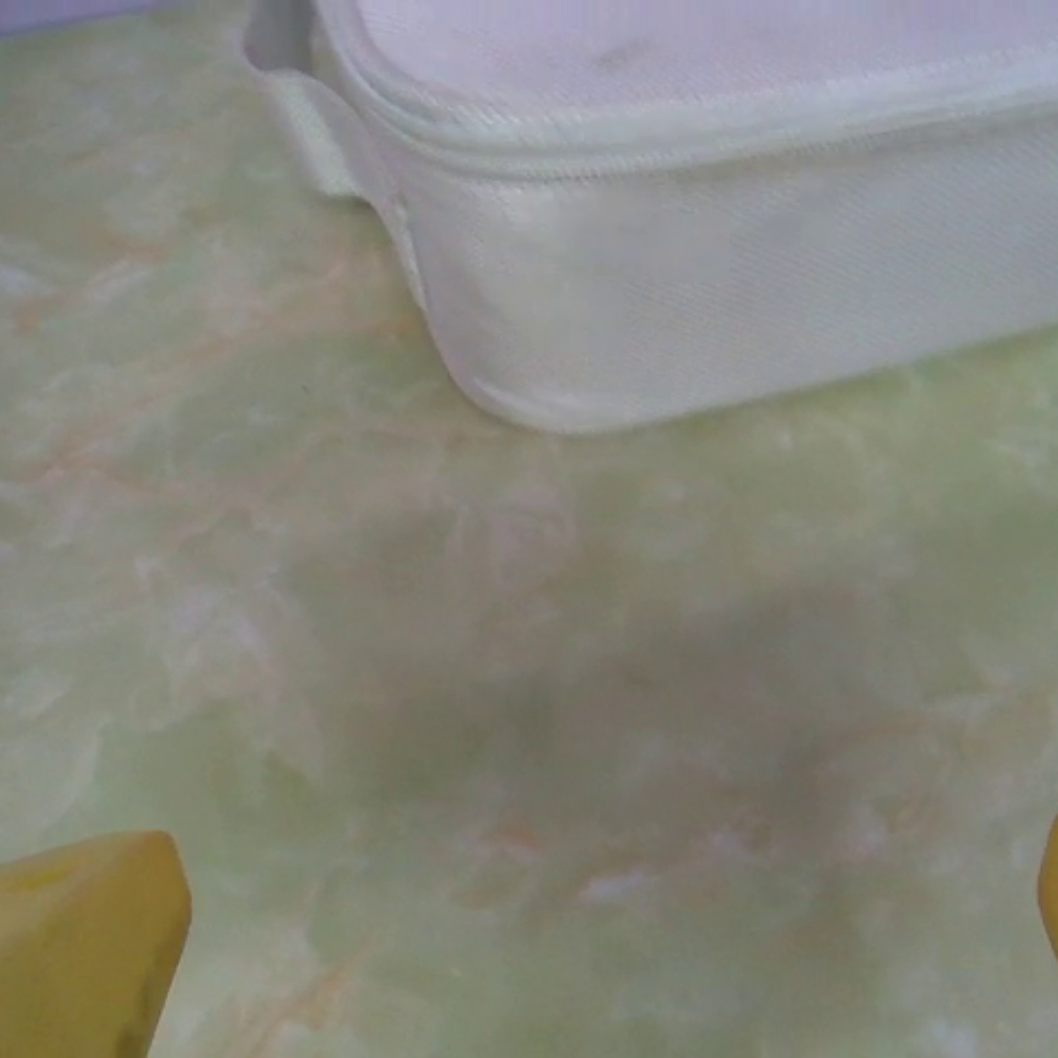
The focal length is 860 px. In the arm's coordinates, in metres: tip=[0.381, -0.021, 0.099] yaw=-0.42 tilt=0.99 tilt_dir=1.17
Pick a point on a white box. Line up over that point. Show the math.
White box: at (655, 208)
Spot straight below the gripper: (623, 953)
Gap right in the picture ≈ 0.012 m
Gap up in the picture ≈ 0.121 m
Picture right, in the arm's axes = (cos(yaw), sin(yaw)) = (cos(-0.42), sin(-0.42)) = (0.913, -0.408)
Picture up, in the arm's axes = (-sin(yaw), cos(yaw)) = (0.408, 0.913)
Move = gap right · picture right + gap up · picture up = 0.012 · (0.913, -0.408) + 0.121 · (0.408, 0.913) = (0.060, 0.106) m
Target = tip + move = (0.381, -0.021) + (0.060, 0.106) = (0.441, 0.085) m
Distance to move = √(0.060² + 0.106²) = 0.122 m
Lined up before moving (within 0.02 m)? 0.122 ≥ 0.02, so no
